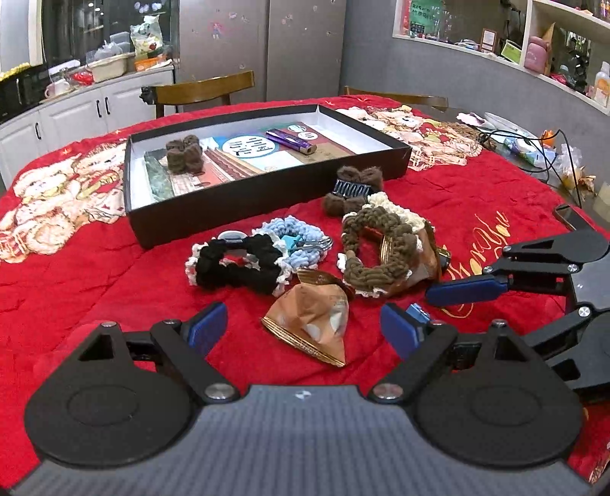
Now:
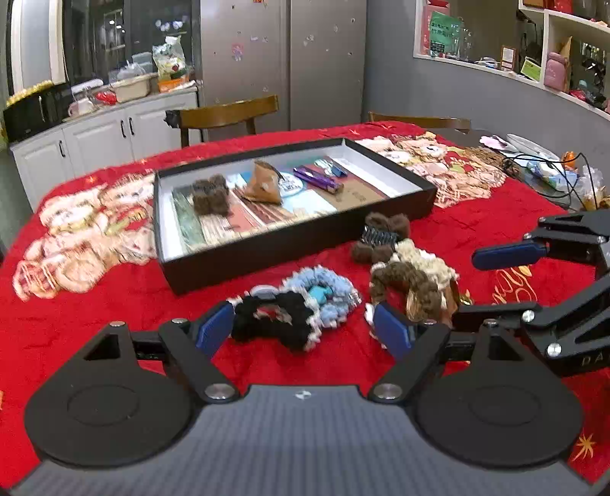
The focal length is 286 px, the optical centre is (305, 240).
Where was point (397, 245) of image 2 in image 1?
[369, 197]
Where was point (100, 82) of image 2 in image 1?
[77, 63]
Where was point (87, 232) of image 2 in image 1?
[59, 199]
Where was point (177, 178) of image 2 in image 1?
[150, 142]
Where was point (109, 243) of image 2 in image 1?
[80, 205]
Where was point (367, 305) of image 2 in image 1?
[339, 255]
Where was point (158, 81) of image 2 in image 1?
[134, 60]
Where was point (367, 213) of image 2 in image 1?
[339, 167]
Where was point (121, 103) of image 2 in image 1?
[97, 83]
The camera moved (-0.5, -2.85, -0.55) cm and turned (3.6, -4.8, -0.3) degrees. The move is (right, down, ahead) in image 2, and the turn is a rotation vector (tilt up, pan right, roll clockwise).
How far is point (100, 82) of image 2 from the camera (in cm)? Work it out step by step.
In image 1: (77, 63)
Lens distortion: too large to triangulate
Depth ~ 136.6 cm
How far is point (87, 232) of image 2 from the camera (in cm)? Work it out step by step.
In image 1: (59, 199)
Lens distortion: too large to triangulate
Depth ~ 30.7 cm
